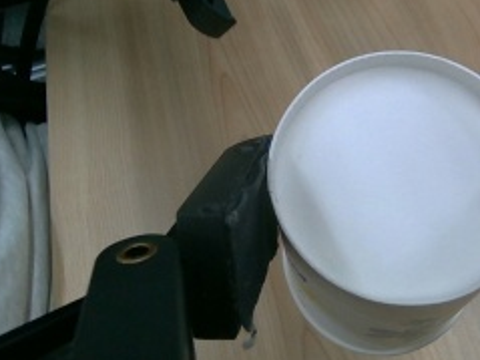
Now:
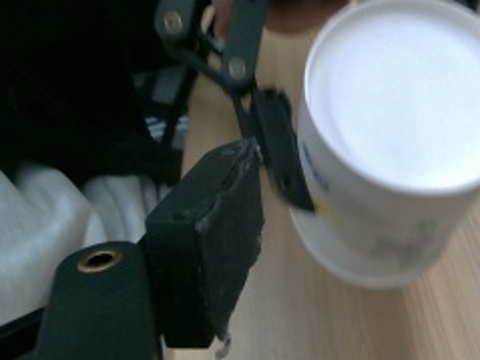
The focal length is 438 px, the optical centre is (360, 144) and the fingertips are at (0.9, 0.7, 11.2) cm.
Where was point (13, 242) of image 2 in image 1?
out of view
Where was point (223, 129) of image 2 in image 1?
[92, 50]
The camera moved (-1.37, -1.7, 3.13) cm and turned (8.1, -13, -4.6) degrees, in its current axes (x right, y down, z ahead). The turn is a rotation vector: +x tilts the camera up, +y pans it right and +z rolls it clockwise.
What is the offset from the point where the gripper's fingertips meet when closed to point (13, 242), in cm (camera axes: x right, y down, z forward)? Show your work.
In image 1: out of view, so can't triangulate
Depth ≈ 23.7 cm
Right of the camera ≈ -19.0 cm
Down from the camera ≈ 5.4 cm
Offset = (right, down, depth) − fingertips = (-19.0, 5.4, 23.7) − (0.9, 0.7, 11.2) = (-19.9, 4.7, 12.5) cm
Between the fingers? no
